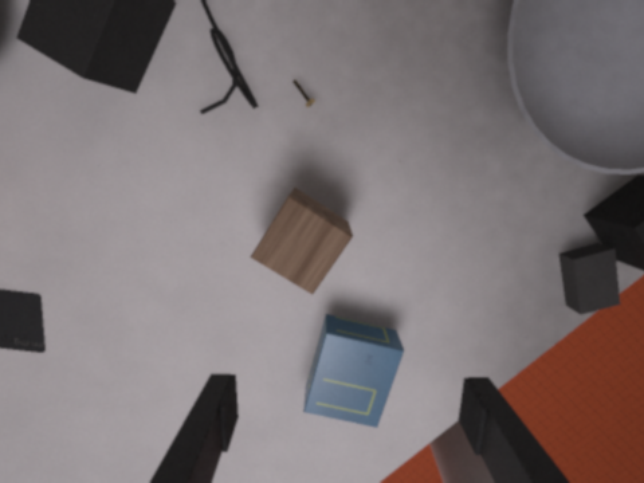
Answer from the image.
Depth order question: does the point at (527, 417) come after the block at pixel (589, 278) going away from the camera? yes
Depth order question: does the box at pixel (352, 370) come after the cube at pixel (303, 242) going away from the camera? yes
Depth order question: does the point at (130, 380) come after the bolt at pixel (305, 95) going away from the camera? yes
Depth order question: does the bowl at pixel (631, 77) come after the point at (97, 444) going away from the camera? no
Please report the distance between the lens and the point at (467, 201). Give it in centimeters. 26.5 cm
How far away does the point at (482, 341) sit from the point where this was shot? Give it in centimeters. 29.4 cm
